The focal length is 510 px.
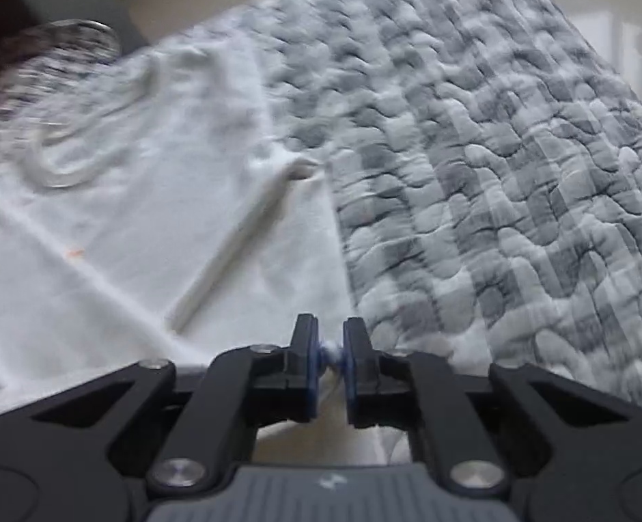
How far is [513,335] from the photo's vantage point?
193mm

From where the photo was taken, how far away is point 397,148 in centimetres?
25.7

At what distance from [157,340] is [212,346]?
0.102 feet

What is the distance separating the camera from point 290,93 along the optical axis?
310 millimetres

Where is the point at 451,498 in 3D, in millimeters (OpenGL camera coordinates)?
(15, -29, -54)

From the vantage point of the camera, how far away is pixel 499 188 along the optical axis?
225mm

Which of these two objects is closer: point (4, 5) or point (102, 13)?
point (4, 5)

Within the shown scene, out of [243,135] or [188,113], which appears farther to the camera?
[188,113]

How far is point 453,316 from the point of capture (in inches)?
8.14

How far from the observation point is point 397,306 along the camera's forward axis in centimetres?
21.8

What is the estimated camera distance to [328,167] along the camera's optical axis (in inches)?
10.57

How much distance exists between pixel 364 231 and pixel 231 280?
2.78 inches

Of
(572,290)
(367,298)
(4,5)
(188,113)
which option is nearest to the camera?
(572,290)

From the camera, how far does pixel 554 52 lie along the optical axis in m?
0.256

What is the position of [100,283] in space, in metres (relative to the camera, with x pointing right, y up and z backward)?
(-0.131, -0.016, -0.283)

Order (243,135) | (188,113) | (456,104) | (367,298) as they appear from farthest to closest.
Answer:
(188,113) > (243,135) > (456,104) > (367,298)

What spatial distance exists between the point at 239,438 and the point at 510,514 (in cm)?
4.1

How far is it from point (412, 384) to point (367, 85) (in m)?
0.238

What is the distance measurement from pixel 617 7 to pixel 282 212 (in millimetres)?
871

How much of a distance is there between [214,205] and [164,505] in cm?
23.4

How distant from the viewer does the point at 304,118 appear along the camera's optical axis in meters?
0.294

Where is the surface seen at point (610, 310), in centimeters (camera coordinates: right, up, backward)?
(11.6, -2.3, -18.0)

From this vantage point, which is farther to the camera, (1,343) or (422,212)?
(1,343)
